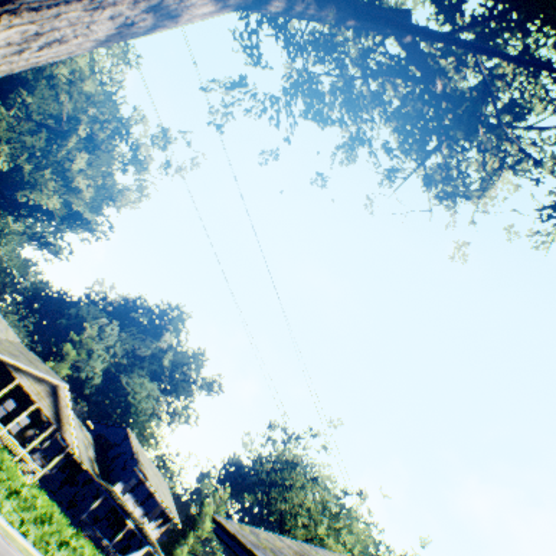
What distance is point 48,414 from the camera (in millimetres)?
36041

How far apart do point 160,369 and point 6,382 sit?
36873mm

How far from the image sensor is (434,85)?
951 centimetres

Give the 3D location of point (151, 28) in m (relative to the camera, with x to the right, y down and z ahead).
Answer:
(-1.04, -2.07, 3.61)

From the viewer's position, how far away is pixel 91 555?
29.4 meters

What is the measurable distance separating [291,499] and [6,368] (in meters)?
28.5

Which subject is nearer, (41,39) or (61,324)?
(41,39)

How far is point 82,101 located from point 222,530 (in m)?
27.0

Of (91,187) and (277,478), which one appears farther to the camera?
(277,478)

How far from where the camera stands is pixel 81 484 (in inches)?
1890

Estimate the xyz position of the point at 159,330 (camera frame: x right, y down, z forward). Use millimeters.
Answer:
(-19934, 8294, 79182)

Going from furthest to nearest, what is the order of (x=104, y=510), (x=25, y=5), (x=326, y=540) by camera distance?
(x=104, y=510) > (x=326, y=540) > (x=25, y=5)

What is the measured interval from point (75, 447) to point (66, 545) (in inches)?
411

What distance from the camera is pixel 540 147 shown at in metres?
9.14

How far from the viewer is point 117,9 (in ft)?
10.8

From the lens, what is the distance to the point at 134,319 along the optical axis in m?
76.8

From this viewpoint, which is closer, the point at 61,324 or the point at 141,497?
the point at 141,497

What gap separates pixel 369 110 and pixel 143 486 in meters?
52.4

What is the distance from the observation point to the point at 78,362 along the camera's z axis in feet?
220

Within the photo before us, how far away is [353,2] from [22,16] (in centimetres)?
432

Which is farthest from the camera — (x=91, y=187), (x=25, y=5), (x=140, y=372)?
(x=140, y=372)

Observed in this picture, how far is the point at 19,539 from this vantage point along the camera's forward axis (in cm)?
2462

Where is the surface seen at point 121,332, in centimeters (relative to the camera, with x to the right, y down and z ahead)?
(-2451, 797, 7412)
